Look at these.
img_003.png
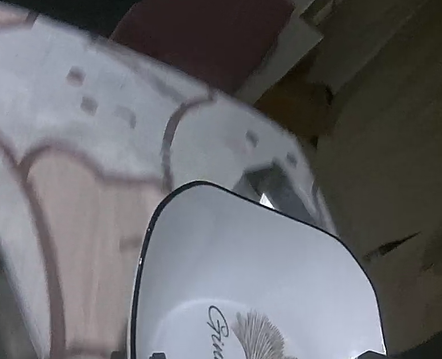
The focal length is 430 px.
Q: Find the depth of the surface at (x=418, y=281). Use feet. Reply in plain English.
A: From the lens, the surface at (x=418, y=281) is about 7.3 feet away.
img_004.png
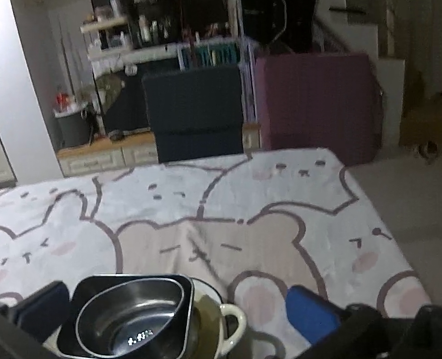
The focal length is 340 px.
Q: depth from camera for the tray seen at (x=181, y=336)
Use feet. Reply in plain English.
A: From the lens, the tray seen at (x=181, y=336) is about 0.9 feet away.
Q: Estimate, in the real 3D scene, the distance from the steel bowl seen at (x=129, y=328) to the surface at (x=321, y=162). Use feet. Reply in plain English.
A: Going straight from the steel bowl seen at (x=129, y=328) to the surface at (x=321, y=162) covers 1.8 feet.
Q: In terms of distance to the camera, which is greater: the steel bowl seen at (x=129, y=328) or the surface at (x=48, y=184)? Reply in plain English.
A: Measured from the camera, the farther of the steel bowl seen at (x=129, y=328) and the surface at (x=48, y=184) is the surface at (x=48, y=184).
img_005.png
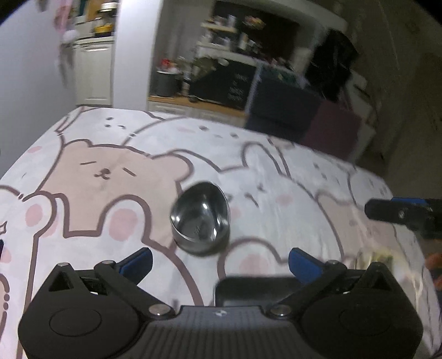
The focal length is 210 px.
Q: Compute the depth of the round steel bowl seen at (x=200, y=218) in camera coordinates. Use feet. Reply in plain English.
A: From the viewpoint of this photo, the round steel bowl seen at (x=200, y=218) is 1.1 feet away.
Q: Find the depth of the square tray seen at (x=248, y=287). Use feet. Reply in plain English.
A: The depth of the square tray seen at (x=248, y=287) is 0.7 feet.
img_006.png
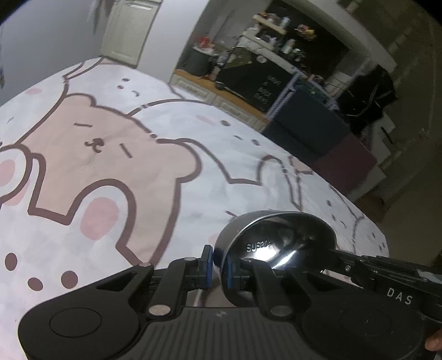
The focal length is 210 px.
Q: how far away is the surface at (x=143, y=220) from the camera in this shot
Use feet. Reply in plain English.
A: In camera coordinates, the surface at (x=143, y=220) has a depth of 0.8 feet.
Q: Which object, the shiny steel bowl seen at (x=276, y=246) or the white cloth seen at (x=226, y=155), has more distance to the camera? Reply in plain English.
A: Of the two, the shiny steel bowl seen at (x=276, y=246) and the white cloth seen at (x=226, y=155), the farther is the white cloth.
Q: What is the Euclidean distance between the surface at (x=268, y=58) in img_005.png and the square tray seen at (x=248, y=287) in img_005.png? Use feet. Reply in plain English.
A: The direct distance between the surface at (x=268, y=58) in img_005.png and the square tray seen at (x=248, y=287) in img_005.png works out to 6.9 feet.
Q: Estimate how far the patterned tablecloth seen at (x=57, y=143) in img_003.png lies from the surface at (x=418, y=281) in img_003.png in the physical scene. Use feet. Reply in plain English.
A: The surface at (x=418, y=281) in img_003.png and the patterned tablecloth seen at (x=57, y=143) in img_003.png are 7.6 feet apart.
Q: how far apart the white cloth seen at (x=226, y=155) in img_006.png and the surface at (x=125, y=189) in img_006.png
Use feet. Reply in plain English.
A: The real-world distance between the white cloth seen at (x=226, y=155) in img_006.png and the surface at (x=125, y=189) in img_006.png is approximately 0.7 feet.
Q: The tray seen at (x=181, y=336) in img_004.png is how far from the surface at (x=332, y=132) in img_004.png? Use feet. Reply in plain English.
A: From the surface at (x=332, y=132) in img_004.png to the tray seen at (x=181, y=336) in img_004.png it is 6.6 feet.
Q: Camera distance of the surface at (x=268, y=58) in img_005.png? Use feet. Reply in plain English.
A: The z-distance from the camera to the surface at (x=268, y=58) in img_005.png is 5.3 feet.
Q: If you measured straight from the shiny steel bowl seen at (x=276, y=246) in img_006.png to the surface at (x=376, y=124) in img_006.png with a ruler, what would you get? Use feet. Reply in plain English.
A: The actual distance between the shiny steel bowl seen at (x=276, y=246) in img_006.png and the surface at (x=376, y=124) in img_006.png is close to 7.1 feet.
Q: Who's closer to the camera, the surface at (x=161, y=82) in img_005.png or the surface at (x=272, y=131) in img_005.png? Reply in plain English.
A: Looking at the surface at (x=161, y=82) in img_005.png and the surface at (x=272, y=131) in img_005.png, the camera sits closer to the surface at (x=272, y=131) in img_005.png.
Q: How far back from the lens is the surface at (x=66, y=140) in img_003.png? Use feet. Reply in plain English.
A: The distance between the lens and the surface at (x=66, y=140) in img_003.png is 1.2 feet.
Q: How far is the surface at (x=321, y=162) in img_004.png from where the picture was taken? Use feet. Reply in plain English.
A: The picture puts the surface at (x=321, y=162) in img_004.png at a depth of 2.4 feet.
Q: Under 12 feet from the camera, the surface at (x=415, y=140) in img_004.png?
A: yep
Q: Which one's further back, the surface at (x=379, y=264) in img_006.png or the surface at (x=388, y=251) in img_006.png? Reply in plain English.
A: Of the surface at (x=379, y=264) in img_006.png and the surface at (x=388, y=251) in img_006.png, the camera is farther from the surface at (x=388, y=251) in img_006.png.
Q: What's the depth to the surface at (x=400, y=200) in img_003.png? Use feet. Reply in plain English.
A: The surface at (x=400, y=200) in img_003.png has a depth from the camera of 8.2 feet.
